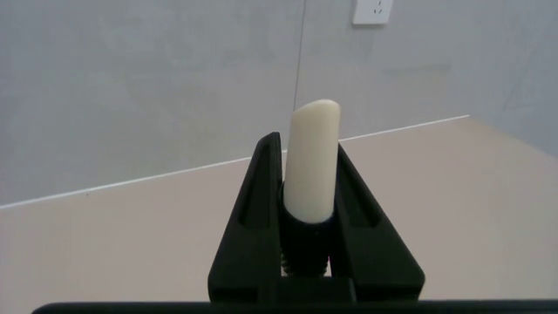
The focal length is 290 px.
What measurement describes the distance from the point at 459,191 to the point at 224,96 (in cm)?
47.5

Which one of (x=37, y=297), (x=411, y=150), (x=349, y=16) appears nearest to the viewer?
(x=37, y=297)

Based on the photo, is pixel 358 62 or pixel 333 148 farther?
pixel 358 62

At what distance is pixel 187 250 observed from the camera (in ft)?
1.316

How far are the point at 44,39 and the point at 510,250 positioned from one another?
2.319 ft

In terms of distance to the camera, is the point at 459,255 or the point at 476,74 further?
the point at 476,74

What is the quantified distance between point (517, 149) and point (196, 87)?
741 millimetres

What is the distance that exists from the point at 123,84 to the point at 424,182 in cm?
54.9

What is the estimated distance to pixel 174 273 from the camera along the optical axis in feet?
1.228

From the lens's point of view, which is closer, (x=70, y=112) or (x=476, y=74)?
(x=70, y=112)

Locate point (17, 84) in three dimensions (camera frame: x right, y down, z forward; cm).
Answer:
(-32.6, -9.7, 35.2)

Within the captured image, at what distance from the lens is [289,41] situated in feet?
1.463

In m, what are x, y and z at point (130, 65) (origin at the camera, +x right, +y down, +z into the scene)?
(-0.203, -0.132, 0.389)

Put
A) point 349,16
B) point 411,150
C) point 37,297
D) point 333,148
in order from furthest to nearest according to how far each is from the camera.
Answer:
1. point 411,150
2. point 349,16
3. point 37,297
4. point 333,148

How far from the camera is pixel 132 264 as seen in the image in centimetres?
37.7

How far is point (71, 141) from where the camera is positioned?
416 millimetres

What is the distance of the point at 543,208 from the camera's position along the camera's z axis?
0.521 meters

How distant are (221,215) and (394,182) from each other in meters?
0.330

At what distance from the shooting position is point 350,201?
85 millimetres

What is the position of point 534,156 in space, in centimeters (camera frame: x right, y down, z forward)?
(60.3, -1.2, 65.7)

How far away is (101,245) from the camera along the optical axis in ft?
1.296

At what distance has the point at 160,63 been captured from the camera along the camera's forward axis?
1.320 ft

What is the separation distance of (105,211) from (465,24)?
740 mm
